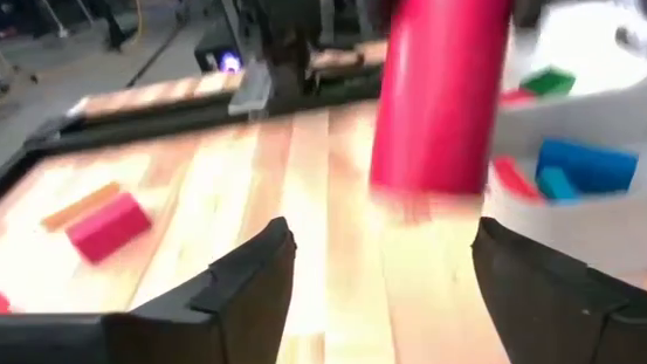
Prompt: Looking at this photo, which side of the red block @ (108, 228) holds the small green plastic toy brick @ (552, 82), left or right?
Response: Right

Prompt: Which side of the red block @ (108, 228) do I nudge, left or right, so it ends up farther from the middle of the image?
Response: Right

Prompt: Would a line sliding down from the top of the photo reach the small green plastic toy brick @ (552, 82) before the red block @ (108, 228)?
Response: Yes

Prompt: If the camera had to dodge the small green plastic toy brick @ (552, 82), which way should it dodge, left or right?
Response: Left

